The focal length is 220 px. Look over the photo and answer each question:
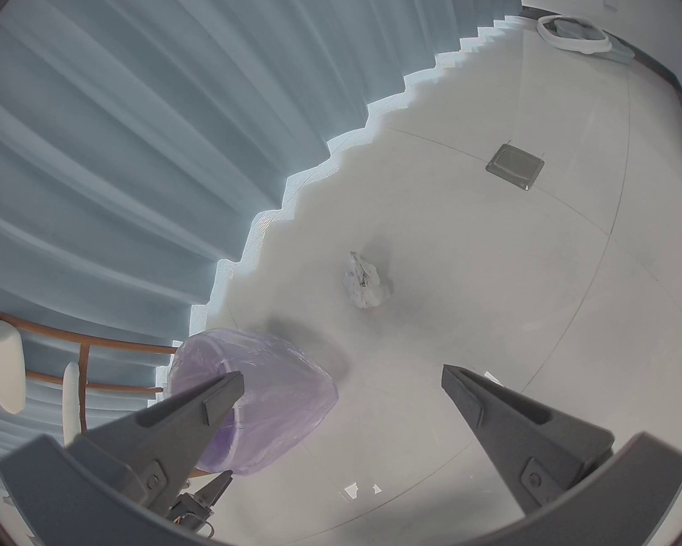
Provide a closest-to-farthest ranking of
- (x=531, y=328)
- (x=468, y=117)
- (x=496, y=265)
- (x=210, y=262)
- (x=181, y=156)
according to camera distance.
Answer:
1. (x=531, y=328)
2. (x=496, y=265)
3. (x=181, y=156)
4. (x=468, y=117)
5. (x=210, y=262)

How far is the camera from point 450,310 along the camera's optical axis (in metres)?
0.387

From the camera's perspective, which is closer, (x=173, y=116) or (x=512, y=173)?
(x=173, y=116)

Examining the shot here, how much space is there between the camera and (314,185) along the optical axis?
688mm

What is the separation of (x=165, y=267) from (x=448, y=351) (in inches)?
30.27

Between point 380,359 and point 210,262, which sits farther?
point 210,262

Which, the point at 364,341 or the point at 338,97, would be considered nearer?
the point at 364,341

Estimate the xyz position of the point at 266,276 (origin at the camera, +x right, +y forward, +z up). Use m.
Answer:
(-0.227, 0.644, -0.011)

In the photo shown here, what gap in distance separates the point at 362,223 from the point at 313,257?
16.0cm

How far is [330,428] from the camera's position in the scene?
16.14 inches

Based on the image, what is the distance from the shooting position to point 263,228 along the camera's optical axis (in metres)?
0.732

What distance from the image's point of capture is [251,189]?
1.911ft

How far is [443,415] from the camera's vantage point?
0.328 metres

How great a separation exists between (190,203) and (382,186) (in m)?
0.527

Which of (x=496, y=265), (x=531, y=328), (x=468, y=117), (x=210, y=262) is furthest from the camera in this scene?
(x=210, y=262)

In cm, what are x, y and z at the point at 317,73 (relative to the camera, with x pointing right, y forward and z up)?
(-6.9, 47.1, 55.9)

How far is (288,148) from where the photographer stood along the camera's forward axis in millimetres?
598

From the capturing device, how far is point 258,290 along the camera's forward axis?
64.3 cm

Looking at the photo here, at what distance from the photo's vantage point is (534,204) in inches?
14.21

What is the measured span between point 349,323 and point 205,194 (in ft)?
1.753

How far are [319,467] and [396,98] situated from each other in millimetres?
1166

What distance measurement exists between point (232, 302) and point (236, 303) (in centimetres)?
2.6

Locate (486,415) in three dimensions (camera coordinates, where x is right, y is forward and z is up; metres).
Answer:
(0.052, 0.060, -0.052)
